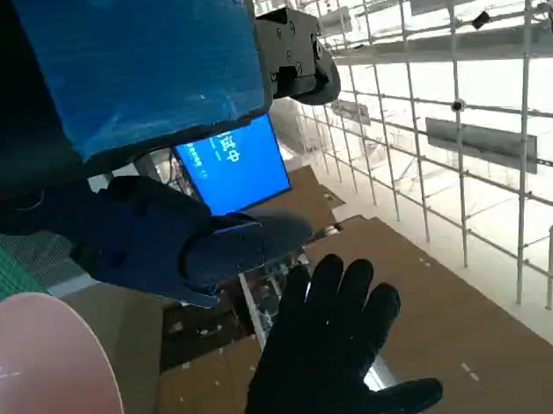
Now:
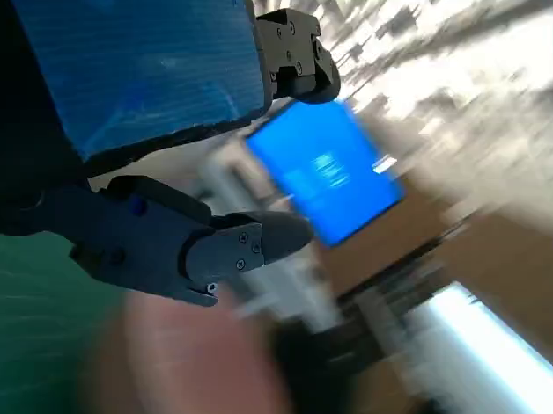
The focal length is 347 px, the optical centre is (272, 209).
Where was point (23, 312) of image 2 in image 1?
out of view
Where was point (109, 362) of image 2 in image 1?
out of view
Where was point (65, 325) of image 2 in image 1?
out of view
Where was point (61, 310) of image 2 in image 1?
out of view
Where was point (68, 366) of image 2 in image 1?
out of view
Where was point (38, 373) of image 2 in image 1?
out of view
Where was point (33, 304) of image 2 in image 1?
out of view
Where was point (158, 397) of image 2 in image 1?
out of view
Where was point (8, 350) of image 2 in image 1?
out of view
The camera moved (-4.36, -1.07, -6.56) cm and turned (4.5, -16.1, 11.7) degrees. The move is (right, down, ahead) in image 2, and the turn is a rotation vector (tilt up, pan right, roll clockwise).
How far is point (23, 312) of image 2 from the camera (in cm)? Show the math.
Match in image 1: out of view, so can't triangulate
Estimated depth ≈ 26.7 cm
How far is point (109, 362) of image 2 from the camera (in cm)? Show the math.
Match in image 1: out of view, so can't triangulate
Estimated depth ≈ 23.0 cm
